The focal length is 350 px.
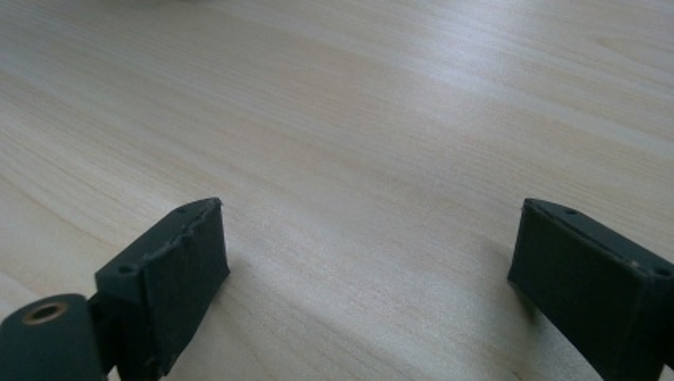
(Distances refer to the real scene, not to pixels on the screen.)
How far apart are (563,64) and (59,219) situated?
8.32 inches

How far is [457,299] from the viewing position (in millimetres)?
101

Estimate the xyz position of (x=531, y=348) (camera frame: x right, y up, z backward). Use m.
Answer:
(0.054, -0.043, -0.094)

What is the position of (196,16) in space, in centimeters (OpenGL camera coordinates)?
(-7.0, 8.7, -17.2)

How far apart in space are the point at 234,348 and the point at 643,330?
89 mm

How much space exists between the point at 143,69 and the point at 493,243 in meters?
0.158

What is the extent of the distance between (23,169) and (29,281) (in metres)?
0.046

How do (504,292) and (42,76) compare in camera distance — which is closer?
(504,292)

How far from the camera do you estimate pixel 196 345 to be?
0.093 m

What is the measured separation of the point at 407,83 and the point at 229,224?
3.71 inches

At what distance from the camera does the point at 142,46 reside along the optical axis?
0.160 meters

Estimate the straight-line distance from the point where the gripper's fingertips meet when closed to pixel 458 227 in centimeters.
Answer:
3.2

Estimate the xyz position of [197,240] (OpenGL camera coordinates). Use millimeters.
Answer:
(-29, -11, -72)

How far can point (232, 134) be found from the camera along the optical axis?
0.133 metres

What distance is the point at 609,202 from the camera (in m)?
0.119

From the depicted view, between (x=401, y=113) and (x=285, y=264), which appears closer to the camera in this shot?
(x=285, y=264)

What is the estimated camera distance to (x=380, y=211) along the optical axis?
0.116 metres

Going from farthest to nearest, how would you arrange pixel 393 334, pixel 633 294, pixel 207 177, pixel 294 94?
pixel 294 94
pixel 207 177
pixel 393 334
pixel 633 294

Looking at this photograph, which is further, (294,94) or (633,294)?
(294,94)

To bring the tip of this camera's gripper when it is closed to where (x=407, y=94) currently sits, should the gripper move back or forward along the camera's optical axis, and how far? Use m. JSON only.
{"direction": "forward", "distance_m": 0.033}

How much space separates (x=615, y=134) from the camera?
0.444 feet

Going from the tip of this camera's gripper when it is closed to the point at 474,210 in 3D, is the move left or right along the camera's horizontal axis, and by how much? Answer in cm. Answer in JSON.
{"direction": "right", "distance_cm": 3.8}

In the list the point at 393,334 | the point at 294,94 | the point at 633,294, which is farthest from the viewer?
the point at 294,94

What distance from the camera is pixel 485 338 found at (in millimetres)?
95

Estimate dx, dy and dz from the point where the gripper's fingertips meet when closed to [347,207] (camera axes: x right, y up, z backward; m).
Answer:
(-0.005, 0.001, -0.004)

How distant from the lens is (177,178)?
0.399 feet

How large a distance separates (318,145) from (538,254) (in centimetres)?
8.0
